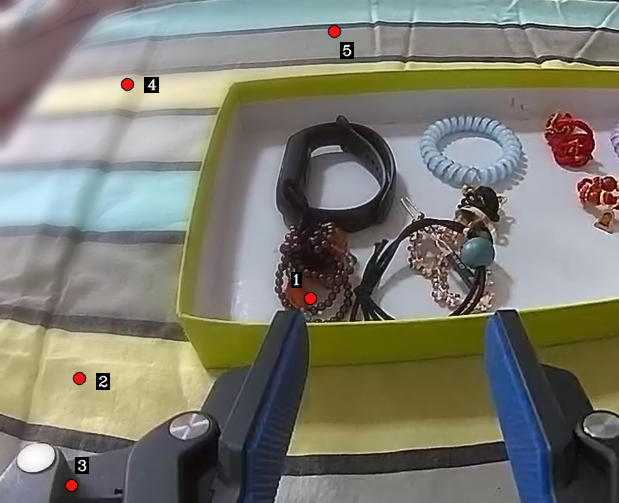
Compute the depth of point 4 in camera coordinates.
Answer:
0.338m
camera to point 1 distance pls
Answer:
0.208m
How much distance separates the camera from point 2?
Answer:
0.198m
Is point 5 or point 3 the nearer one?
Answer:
point 3
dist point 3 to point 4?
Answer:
0.313m
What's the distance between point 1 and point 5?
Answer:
0.235m
